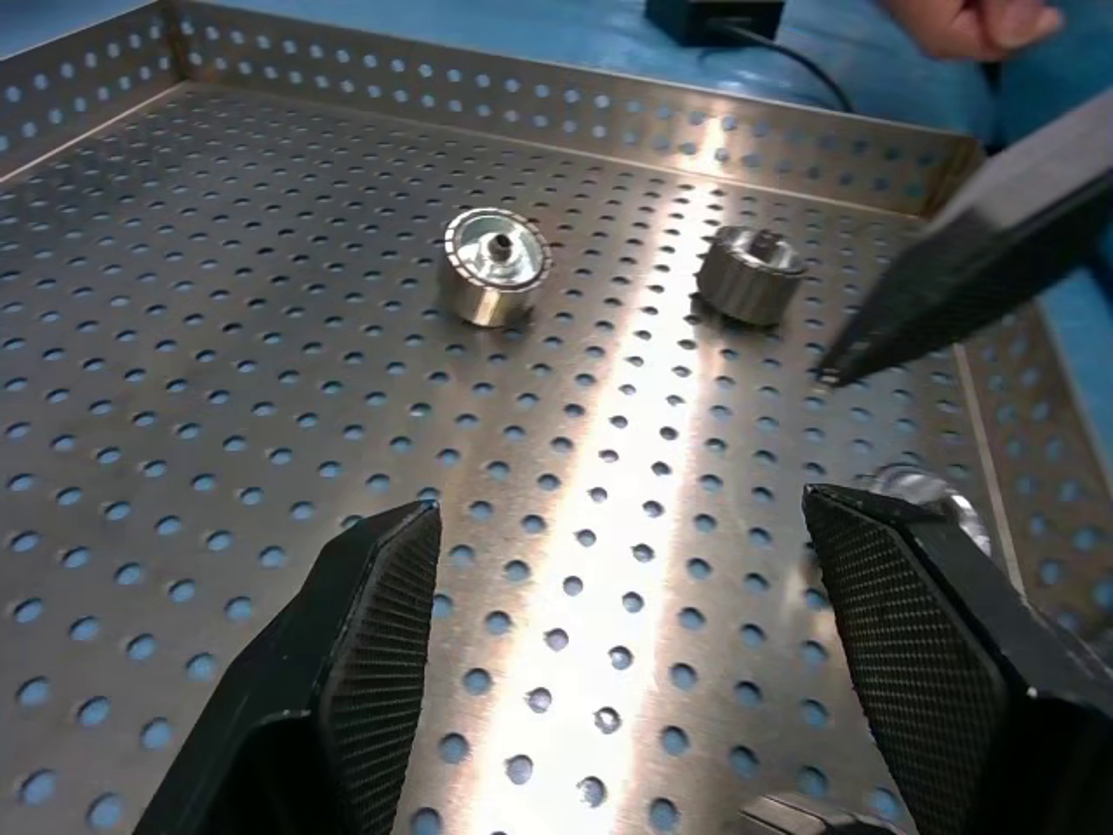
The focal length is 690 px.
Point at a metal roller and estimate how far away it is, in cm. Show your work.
Location: (496, 261)
Edge pixels: (494, 209), (494, 326)
Span in the image = 326 - 209 = 117 px
Actual span ≈ 4.5 cm
Distance = focal length · actual span / span in the image = 690 · 4.5 / 117 = 26.5 cm
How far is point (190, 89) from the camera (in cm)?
38.2
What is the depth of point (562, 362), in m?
0.253
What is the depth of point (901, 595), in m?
0.078
